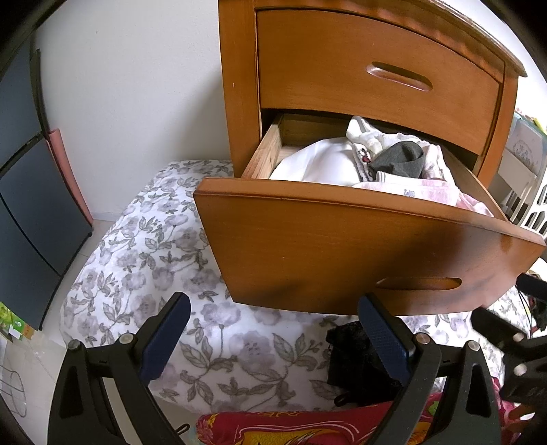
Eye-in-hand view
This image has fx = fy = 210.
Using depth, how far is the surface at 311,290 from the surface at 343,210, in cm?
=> It comes to 9.3 cm.
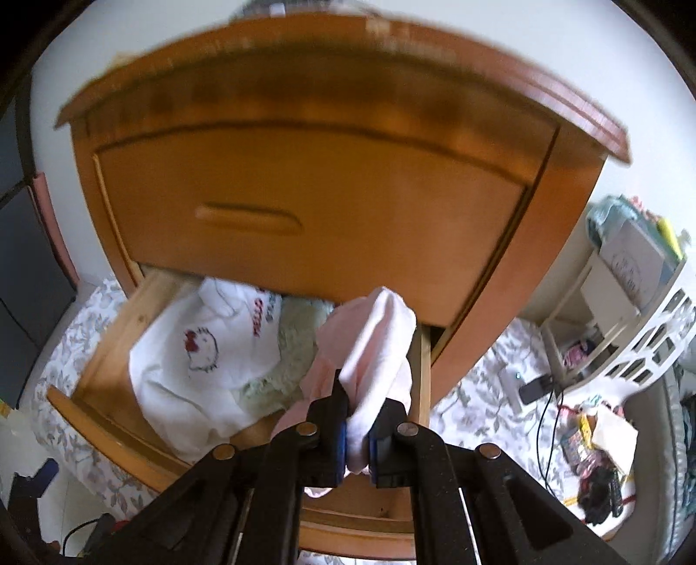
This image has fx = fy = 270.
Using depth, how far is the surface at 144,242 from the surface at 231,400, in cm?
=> It comes to 19.9 cm.
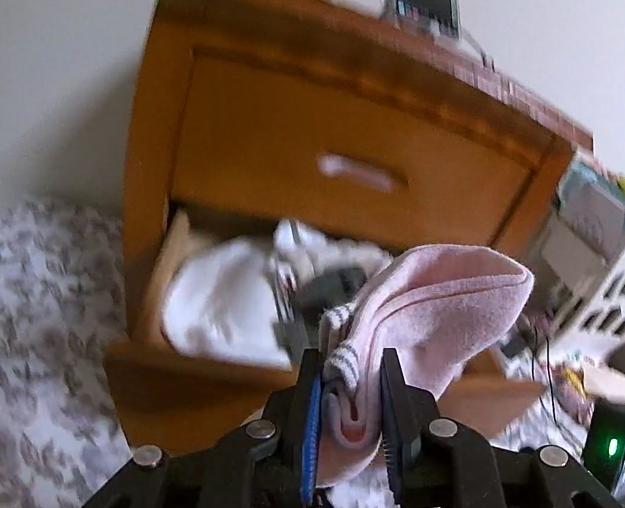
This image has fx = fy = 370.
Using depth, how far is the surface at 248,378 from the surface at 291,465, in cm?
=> It comes to 16.1 cm.
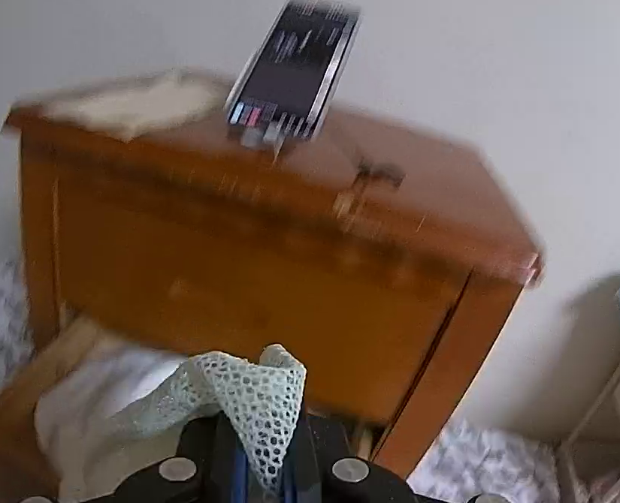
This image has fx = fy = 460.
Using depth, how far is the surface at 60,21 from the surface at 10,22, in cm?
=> It comes to 15.3 cm.
